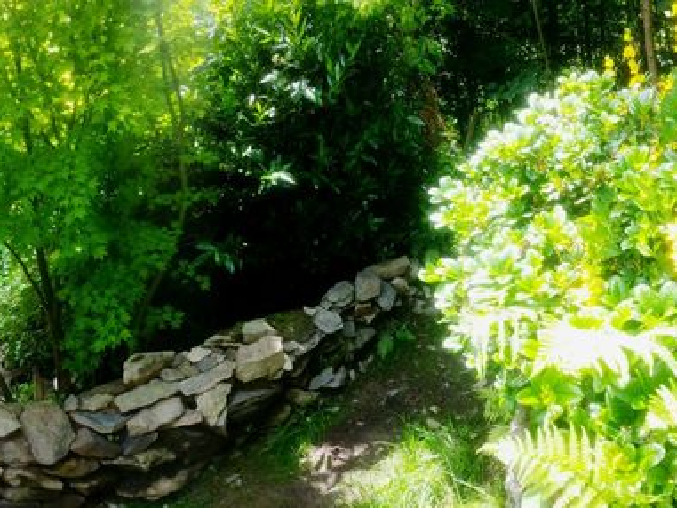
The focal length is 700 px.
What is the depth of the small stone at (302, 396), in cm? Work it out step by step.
Edges: (286, 395), (317, 400)
Real size: about 17.3 cm
Size in the image = sqrt((317 - 286)^2 + (400 - 395)^2) = 31 px
Distance = focal length * real size / size in the image = 700 * 17.3 / 31 = 390.6 cm
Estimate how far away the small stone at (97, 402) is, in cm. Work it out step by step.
Edges: (81, 404), (113, 400)
Real size: about 16.2 cm
Size in the image = sqrt((113 - 81)^2 + (404 - 400)^2) = 32 px
Distance = focal length * real size / size in the image = 700 * 16.2 / 32 = 354.4 cm
